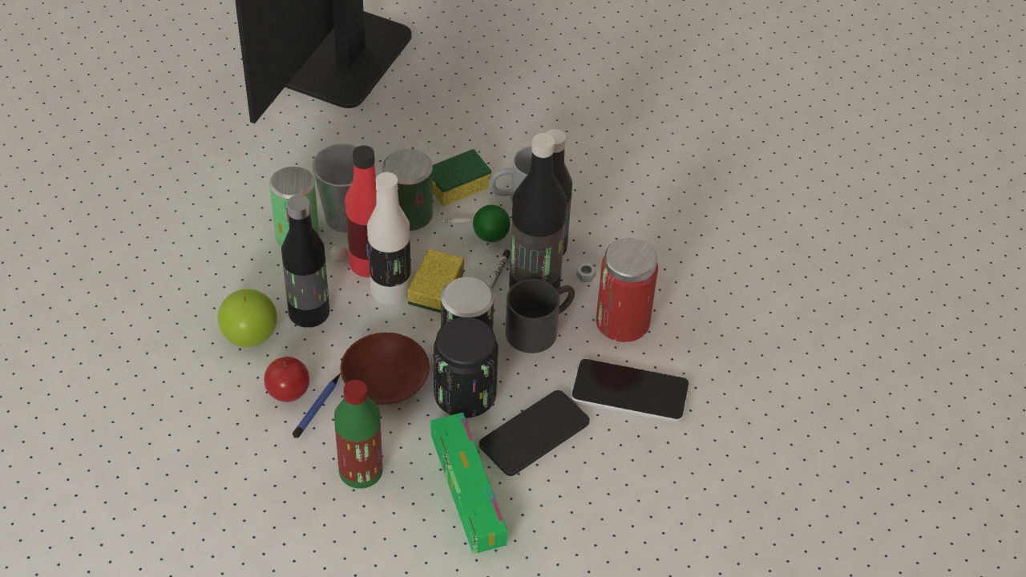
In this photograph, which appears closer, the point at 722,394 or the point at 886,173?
the point at 722,394

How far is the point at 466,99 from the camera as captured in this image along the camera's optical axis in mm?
2740

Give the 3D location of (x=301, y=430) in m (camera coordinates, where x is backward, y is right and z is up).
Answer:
(-2.293, -0.289, -0.195)

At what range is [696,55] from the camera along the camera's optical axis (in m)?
2.83

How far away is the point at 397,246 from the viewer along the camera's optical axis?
2.36 meters

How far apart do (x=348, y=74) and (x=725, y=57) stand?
2.079 feet

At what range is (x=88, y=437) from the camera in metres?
2.29

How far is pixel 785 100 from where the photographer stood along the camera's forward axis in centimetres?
276.1

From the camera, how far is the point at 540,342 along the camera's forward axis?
7.833 ft

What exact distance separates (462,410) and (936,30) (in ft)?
3.82

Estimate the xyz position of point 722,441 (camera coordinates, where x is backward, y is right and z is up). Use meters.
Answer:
(-2.312, 0.289, -0.212)

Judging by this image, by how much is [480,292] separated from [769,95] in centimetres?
72.0

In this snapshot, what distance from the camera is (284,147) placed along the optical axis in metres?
2.66

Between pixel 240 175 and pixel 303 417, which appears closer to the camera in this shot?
pixel 303 417

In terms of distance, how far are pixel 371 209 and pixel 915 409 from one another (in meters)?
0.82

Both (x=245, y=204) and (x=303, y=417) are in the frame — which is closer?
(x=303, y=417)

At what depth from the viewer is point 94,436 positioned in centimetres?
228.7
